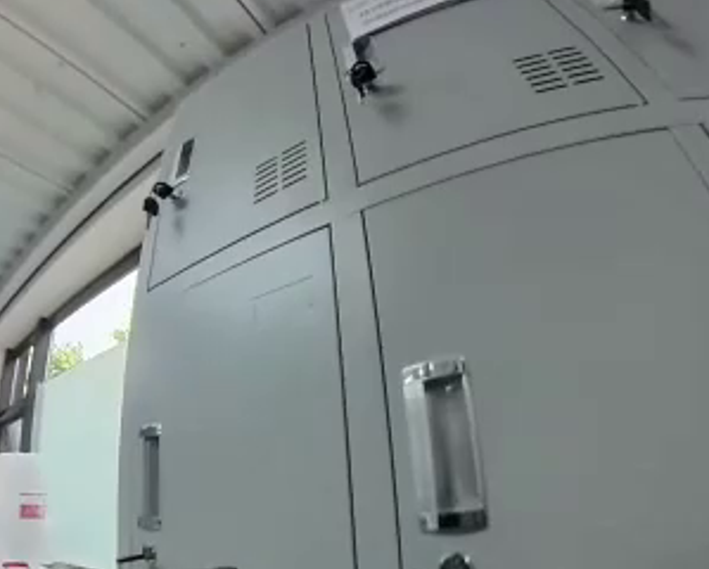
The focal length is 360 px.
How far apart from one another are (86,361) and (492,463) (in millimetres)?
2518

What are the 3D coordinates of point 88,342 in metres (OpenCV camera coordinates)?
(-1.747, 0.282, 2.017)

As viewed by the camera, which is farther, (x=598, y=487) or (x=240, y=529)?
(x=240, y=529)

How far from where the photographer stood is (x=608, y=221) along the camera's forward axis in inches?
9.00

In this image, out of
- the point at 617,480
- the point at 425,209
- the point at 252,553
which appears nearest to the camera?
the point at 617,480

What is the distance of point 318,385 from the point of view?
0.846ft

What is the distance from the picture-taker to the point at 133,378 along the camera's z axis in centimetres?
36.4

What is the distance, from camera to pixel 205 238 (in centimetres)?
40.9

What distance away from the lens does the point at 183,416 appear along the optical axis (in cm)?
30.4

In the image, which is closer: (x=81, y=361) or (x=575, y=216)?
(x=575, y=216)

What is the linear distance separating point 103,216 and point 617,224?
2.197 m

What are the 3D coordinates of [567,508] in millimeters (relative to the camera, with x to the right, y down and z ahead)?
(123, 114, 157)

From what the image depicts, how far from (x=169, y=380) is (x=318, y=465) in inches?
7.91

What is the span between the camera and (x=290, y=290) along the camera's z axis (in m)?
0.314

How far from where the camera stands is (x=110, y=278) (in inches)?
83.13

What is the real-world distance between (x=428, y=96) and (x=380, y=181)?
113mm

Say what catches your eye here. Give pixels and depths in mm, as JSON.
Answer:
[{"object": "rectangular chrome handle", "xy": [442, 446], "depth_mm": 202}]

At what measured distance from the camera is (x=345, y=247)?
309 mm
